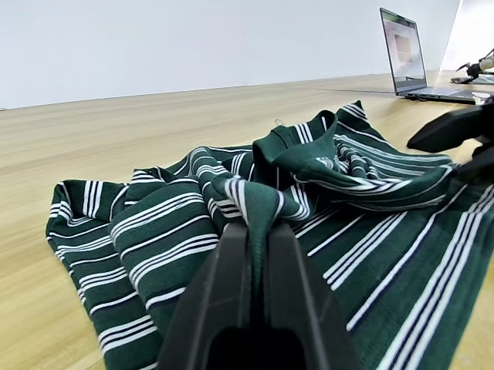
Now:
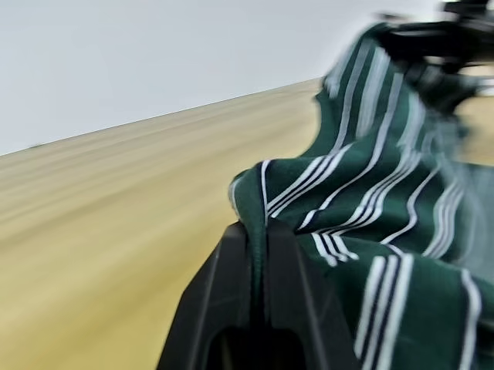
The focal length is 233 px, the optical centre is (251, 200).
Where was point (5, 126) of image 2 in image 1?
out of view
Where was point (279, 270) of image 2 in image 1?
on the gripper
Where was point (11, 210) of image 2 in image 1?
out of view
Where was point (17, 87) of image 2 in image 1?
out of view
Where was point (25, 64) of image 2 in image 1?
out of view
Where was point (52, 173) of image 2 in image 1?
out of view
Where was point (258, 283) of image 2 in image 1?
on the gripper
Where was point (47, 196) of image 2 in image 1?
out of view
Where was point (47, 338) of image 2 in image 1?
out of view
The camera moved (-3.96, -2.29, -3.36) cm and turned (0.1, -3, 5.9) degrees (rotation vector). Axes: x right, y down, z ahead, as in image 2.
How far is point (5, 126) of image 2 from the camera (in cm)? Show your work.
In image 1: out of view, so can't triangulate
Depth ≈ 49.6 cm
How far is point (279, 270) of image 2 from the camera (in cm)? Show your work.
In image 1: it moves with the camera, so can't triangulate
Depth ≈ 6.3 cm
